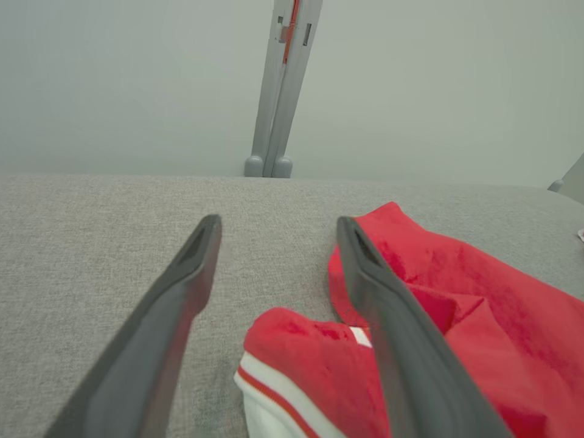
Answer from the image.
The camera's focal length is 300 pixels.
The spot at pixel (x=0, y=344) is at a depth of 14 cm.
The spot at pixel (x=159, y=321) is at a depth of 7 cm.
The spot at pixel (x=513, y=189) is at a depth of 50 cm.
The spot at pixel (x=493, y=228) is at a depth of 36 cm.
